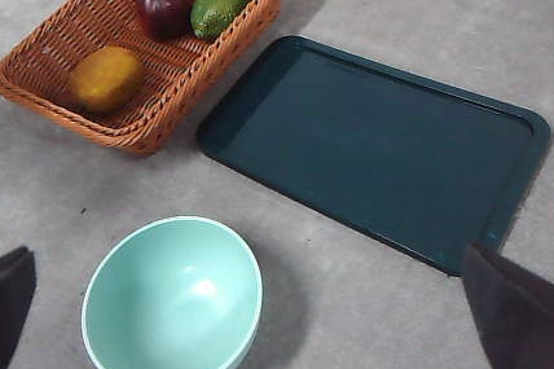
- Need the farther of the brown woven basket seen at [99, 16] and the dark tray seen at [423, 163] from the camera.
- the brown woven basket
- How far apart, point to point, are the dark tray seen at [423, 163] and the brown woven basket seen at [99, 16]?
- around 36.3 cm
